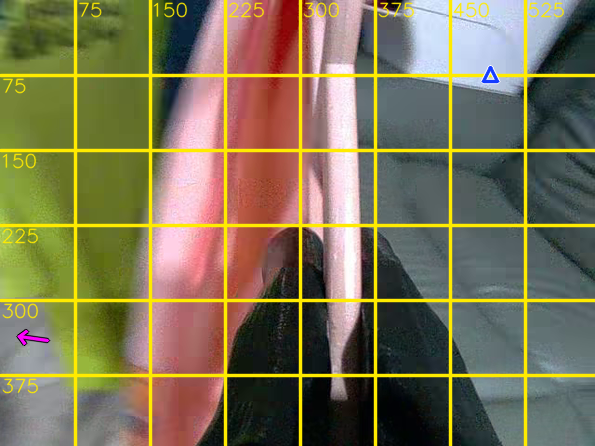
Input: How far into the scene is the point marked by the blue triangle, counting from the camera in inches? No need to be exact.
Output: I'd say 34 in.
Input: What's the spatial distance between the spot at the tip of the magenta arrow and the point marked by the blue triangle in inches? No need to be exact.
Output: Best guess: 48 in.
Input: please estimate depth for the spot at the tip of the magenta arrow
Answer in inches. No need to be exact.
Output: Roughly 32 in from the viewpoint.
